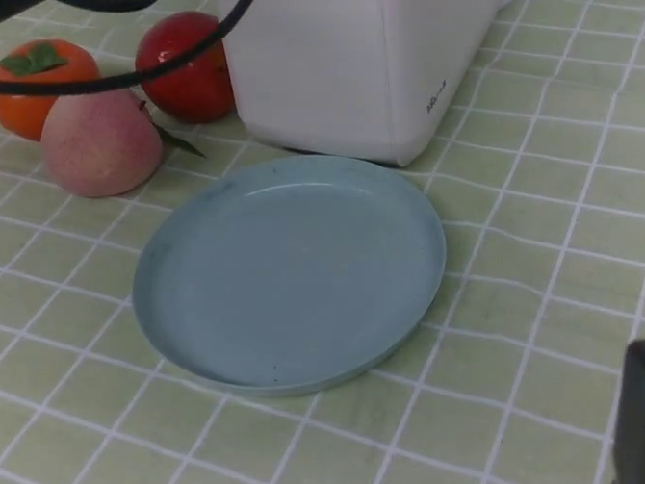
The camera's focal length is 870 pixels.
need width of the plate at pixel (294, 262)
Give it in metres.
roughly 0.184 m
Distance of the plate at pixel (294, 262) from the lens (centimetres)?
I'd say 53.5 cm.
